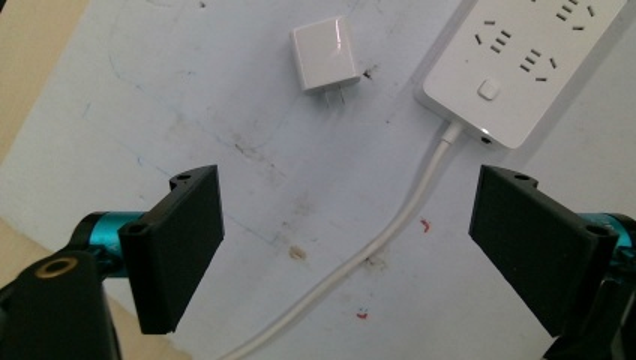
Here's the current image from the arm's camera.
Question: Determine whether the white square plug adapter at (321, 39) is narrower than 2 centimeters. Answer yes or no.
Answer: No

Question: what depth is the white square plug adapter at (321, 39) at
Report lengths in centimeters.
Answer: 24.3 centimeters

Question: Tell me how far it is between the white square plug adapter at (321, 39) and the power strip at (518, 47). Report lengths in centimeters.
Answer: 14.2 centimeters

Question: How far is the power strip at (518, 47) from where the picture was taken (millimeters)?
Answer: 232 millimeters

